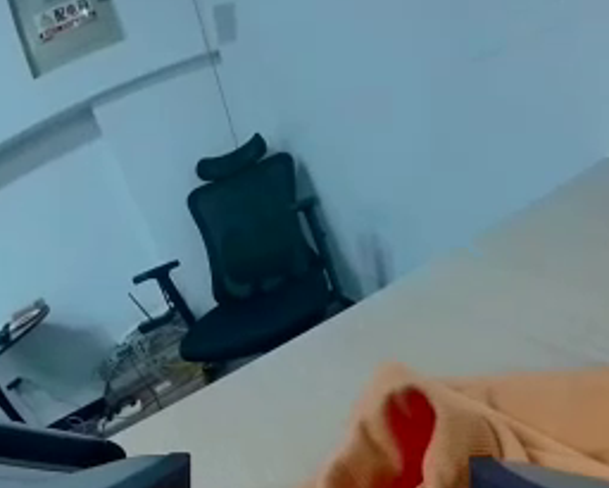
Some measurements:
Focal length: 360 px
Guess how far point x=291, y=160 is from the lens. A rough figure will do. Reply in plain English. Point x=291, y=160 has a depth from the camera of 1.55 metres.
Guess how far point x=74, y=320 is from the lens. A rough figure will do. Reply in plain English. Point x=74, y=320 has a depth from the camera of 1.63 metres.
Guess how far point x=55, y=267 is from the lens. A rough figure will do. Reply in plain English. Point x=55, y=267 has a depth from the camera of 1.57 metres.
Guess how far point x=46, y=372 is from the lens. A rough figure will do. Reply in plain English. Point x=46, y=372 has a depth from the camera of 1.60 metres.
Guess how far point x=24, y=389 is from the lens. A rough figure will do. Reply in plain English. Point x=24, y=389 has a depth from the camera of 1.56 metres.
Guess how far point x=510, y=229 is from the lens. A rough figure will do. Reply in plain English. Point x=510, y=229 has a depth from the camera of 0.37 metres.
